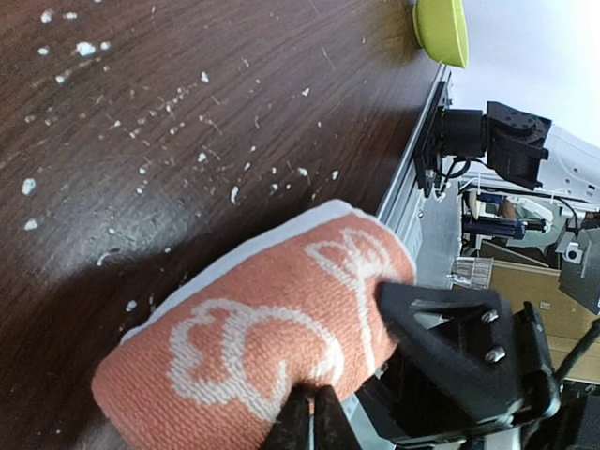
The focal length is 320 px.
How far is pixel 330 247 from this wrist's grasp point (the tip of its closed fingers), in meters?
0.05

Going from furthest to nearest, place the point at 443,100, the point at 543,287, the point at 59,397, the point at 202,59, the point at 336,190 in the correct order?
the point at 543,287
the point at 443,100
the point at 336,190
the point at 202,59
the point at 59,397

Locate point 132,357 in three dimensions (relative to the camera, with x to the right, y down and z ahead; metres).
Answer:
(-0.044, 0.031, 0.067)

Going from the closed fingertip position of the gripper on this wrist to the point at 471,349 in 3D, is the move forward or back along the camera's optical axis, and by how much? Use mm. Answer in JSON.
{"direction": "forward", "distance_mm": 36}

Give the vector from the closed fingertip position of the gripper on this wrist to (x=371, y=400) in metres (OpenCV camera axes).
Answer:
(0.030, 0.030, 0.047)

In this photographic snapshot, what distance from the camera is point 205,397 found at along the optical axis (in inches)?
2.46

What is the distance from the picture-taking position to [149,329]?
7.5cm

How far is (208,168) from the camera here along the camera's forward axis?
4.24 inches

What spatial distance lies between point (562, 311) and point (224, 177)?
2.93m

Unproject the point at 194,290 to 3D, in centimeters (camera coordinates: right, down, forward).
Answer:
(-3.9, 1.9, 10.1)

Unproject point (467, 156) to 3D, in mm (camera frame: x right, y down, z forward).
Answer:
(198, -98, 351)

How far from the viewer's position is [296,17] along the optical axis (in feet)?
0.43

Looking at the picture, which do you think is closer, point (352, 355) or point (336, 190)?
point (352, 355)

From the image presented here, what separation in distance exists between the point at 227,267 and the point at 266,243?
0.02 metres

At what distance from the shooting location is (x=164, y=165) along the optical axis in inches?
3.63

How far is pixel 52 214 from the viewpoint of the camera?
0.211 ft

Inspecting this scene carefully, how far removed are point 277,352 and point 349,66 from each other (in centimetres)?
17.7

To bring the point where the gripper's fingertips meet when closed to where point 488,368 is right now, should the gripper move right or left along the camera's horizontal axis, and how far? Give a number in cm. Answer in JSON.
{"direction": "right", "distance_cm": 7.5}

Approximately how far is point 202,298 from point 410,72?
0.995 ft

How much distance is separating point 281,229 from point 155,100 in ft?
0.23

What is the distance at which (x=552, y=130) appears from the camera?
0.27 metres

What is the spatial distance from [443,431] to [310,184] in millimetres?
144

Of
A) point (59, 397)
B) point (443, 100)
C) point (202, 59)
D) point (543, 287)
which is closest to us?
point (59, 397)

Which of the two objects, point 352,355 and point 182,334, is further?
point 352,355

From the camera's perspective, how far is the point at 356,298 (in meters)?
0.10

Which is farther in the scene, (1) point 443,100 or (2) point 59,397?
(1) point 443,100

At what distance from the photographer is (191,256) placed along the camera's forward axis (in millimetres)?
106
